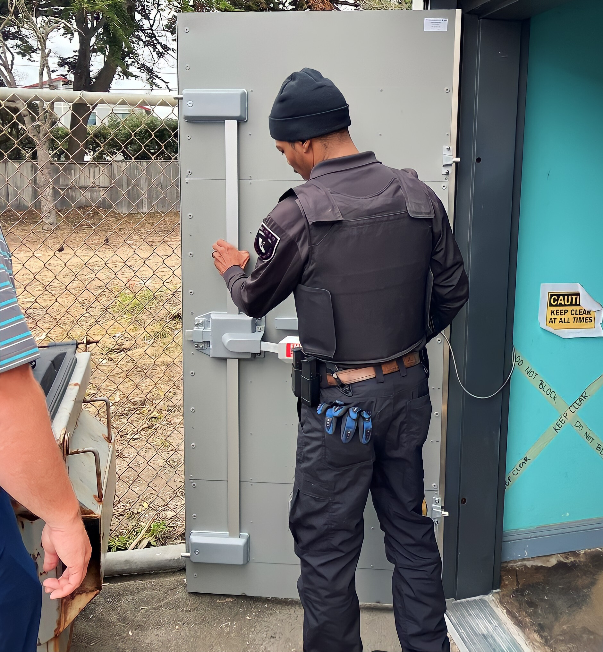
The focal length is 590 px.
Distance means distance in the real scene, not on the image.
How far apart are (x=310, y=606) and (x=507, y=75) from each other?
200 centimetres

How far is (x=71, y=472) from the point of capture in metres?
1.78

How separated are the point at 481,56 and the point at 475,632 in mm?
2208

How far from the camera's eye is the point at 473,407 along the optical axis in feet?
7.76

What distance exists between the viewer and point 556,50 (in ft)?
7.36

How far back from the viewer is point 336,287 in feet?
5.97

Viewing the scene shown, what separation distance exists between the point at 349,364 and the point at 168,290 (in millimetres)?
5883

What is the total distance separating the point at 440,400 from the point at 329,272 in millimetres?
858

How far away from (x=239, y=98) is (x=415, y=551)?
173 cm

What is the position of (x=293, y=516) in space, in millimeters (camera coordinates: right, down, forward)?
(-25, 644, 1988)

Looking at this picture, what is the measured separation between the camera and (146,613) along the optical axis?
2.49 metres

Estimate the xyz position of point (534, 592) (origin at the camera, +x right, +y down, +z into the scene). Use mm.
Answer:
(1012, 1156, 2555)

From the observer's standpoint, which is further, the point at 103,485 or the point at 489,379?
the point at 489,379

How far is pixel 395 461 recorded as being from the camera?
1980 millimetres

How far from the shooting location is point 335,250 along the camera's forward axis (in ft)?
5.85

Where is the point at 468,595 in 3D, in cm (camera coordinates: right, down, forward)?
(71, 115, 251)

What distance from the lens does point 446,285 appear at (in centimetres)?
201

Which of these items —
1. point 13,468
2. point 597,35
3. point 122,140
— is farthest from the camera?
point 122,140

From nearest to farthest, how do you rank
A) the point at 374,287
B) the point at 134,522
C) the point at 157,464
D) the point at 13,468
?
the point at 13,468 → the point at 374,287 → the point at 134,522 → the point at 157,464

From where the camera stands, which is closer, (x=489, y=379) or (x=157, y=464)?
(x=489, y=379)

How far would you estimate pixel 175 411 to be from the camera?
4711mm

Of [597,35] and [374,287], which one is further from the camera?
[597,35]

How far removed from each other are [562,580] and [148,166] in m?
5.07
